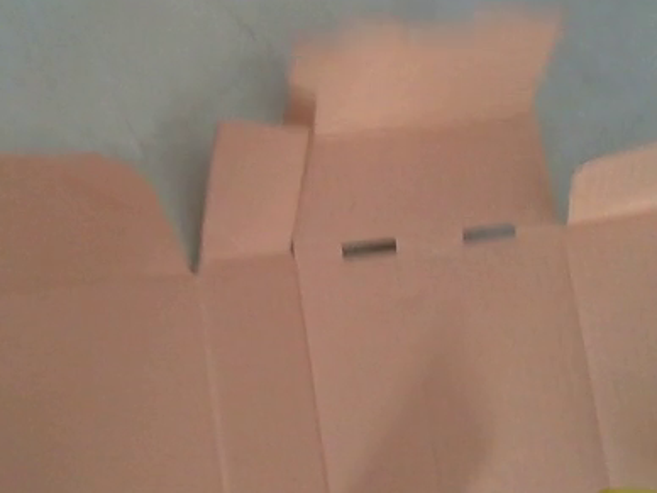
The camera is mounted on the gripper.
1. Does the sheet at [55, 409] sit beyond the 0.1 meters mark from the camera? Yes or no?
yes
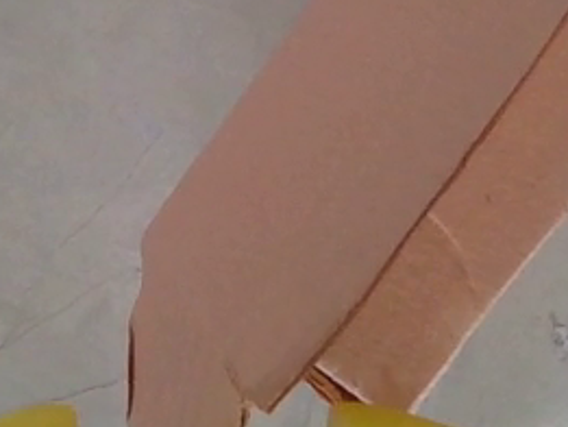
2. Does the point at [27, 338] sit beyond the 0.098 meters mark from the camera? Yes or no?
yes
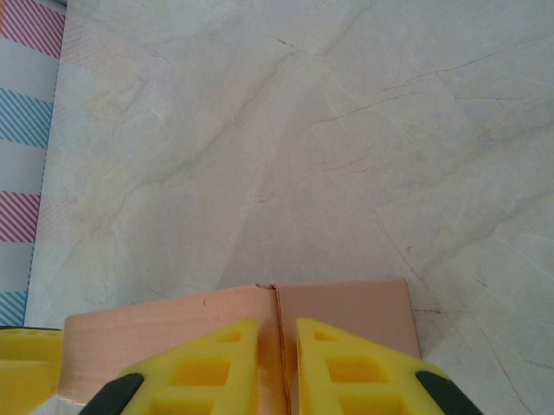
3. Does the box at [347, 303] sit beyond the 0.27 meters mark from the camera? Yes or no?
no
